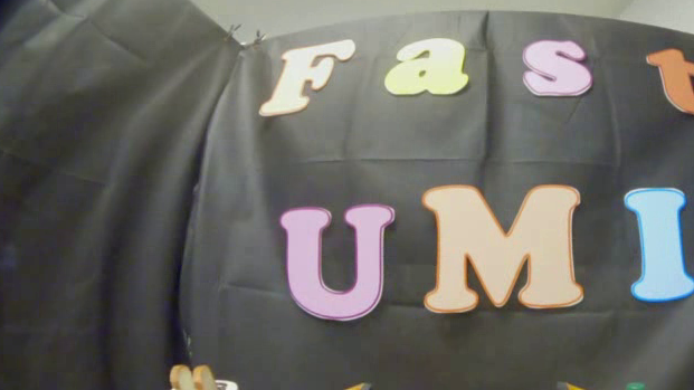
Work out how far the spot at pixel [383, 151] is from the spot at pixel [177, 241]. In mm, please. roughly 717 mm
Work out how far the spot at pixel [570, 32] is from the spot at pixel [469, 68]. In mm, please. roughly 385 mm
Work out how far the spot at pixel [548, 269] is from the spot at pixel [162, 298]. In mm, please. roughly 1070 mm
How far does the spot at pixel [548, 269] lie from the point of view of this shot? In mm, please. 684 mm, roughly.
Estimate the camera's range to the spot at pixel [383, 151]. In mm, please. The camera is 960 mm from the spot at pixel [383, 151].
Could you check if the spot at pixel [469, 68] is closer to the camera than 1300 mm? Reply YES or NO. YES
